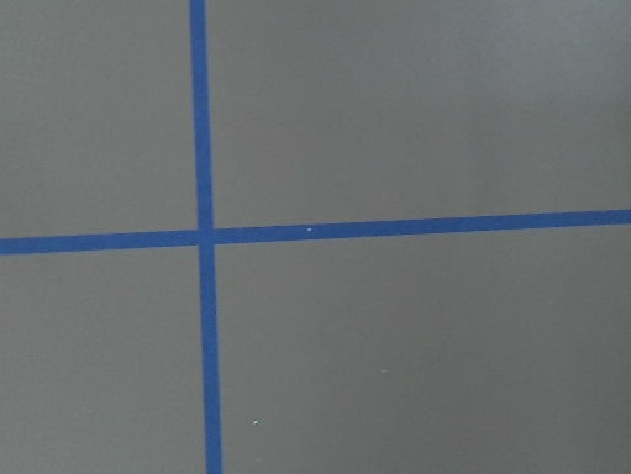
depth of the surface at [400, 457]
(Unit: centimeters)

36.8 cm or so.

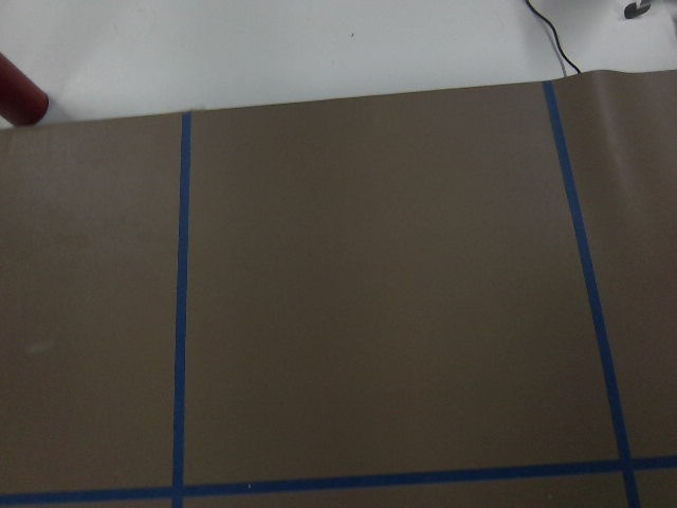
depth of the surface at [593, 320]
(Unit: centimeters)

46.8 cm or so.

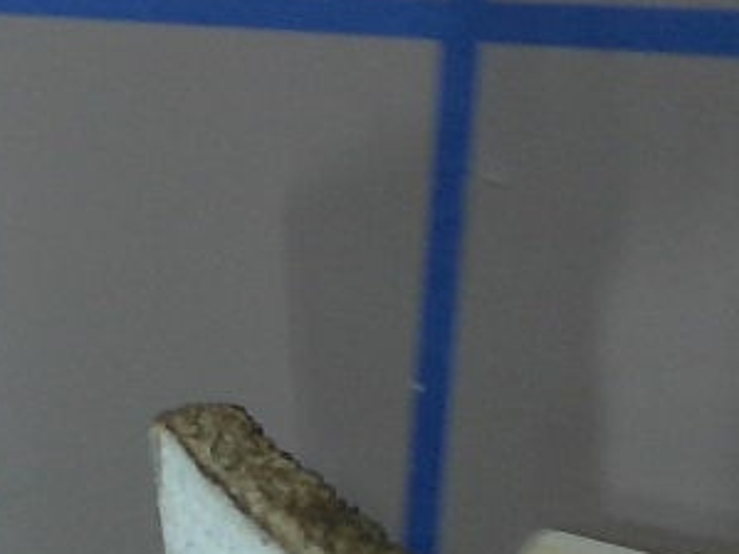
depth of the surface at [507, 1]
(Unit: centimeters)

27.2 cm or so.

